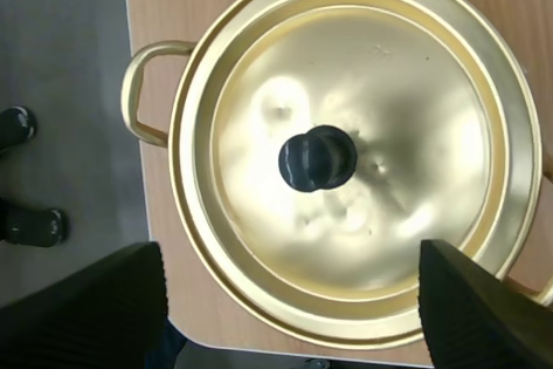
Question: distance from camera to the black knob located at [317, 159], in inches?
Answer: 6.6

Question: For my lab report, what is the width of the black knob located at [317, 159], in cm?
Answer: 2.2

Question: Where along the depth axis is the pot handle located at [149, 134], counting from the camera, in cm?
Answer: 21.8

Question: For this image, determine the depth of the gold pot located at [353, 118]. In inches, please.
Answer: 7.7

